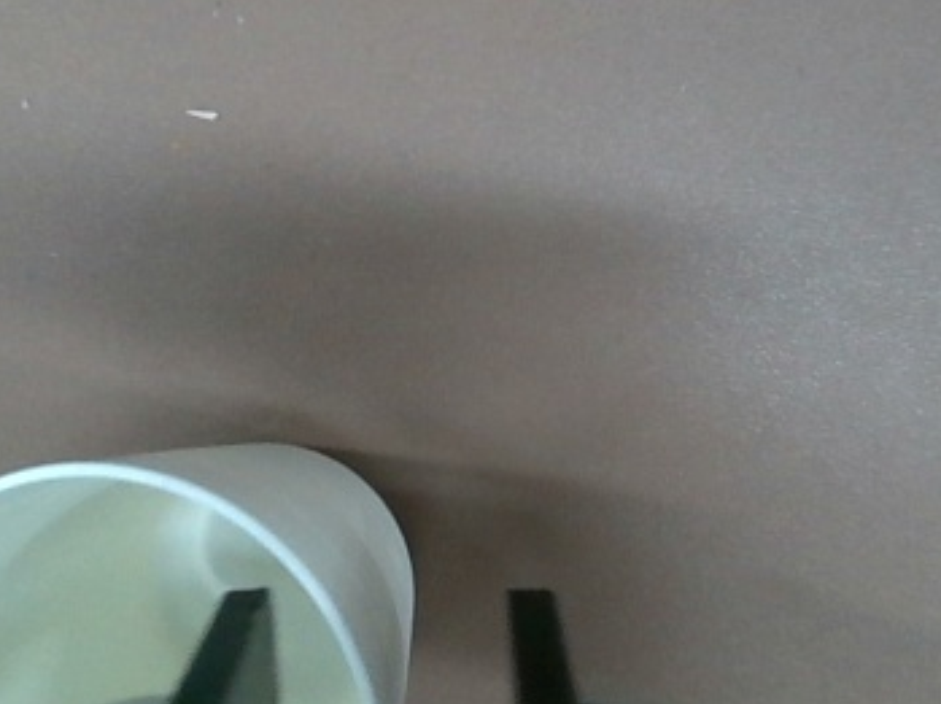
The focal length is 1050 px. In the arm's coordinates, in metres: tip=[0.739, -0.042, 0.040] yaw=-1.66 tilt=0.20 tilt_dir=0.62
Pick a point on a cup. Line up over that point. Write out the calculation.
Cup: pixel (52, 600)
Spot straight below the gripper: (388, 640)
Offset right in the picture ≈ -0.060 m
Offset up in the picture ≈ 0.003 m
Picture right, in the arm's axes = (cos(yaw), sin(yaw)) = (cos(-1.66), sin(-1.66)) = (-0.089, -0.996)
Picture up, in the arm's axes = (-sin(yaw), cos(yaw)) = (0.996, -0.089)
Move = offset right × picture right + offset up × picture up = -0.060 × (-0.089, -0.996) + 0.003 × (0.996, -0.089) = (0.008, 0.059) m
Goal = tip + move = (0.739, -0.042) + (0.008, 0.059) = (0.747, 0.017) m
Length of the move = √(0.008² + 0.059²) = 0.060 m
Lined up to begin with (within 0.02 m)? 0.060 ≥ 0.02, so no
